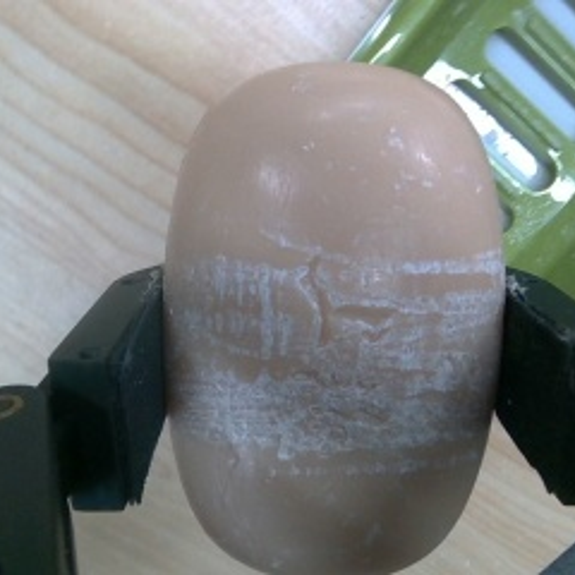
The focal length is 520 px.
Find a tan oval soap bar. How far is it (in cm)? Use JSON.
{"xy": [334, 283], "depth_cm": 7.3}
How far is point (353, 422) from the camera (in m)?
0.08
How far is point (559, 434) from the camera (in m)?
0.07
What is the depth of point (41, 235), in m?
0.17
